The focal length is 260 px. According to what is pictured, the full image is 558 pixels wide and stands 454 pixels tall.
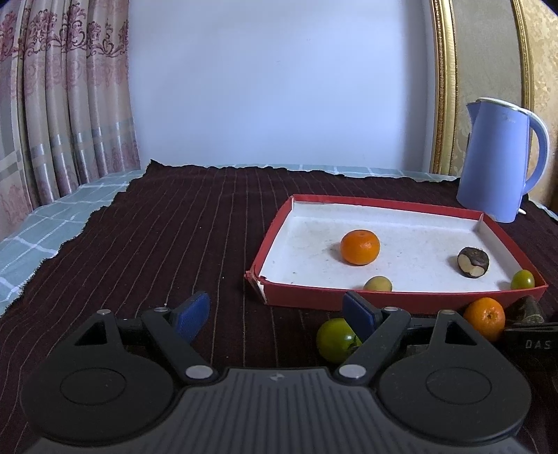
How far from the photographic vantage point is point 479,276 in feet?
0.760

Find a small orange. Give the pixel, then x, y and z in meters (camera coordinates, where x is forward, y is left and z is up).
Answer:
(360, 247), at (0.267, -0.089, -0.016)

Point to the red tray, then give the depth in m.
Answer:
(314, 297), 0.210 m

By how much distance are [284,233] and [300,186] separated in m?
0.209

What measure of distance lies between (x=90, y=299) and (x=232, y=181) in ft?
1.261

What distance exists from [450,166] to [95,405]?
924 millimetres

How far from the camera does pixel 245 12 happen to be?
69.8cm

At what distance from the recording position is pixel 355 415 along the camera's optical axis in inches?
1.73

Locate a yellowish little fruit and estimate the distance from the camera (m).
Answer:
(377,284), 0.212 m

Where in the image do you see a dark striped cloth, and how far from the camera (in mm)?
(157, 244), 327 mm

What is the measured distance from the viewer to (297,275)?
0.267 metres

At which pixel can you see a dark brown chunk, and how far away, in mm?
(473, 262), 231 mm

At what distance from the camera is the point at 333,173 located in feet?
2.032

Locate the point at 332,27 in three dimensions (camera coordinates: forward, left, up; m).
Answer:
(0.667, -0.191, 0.693)

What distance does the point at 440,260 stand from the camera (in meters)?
0.273

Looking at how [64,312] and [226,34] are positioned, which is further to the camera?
[226,34]

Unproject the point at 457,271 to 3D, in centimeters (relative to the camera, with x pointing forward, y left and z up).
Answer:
(25.3, -21.5, -4.6)

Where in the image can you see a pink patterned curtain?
[52,104]

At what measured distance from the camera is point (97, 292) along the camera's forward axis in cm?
23.5

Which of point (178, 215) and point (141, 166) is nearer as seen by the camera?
point (178, 215)

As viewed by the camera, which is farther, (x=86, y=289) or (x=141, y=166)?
(x=141, y=166)

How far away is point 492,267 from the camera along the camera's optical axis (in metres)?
0.250

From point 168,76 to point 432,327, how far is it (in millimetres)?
1161
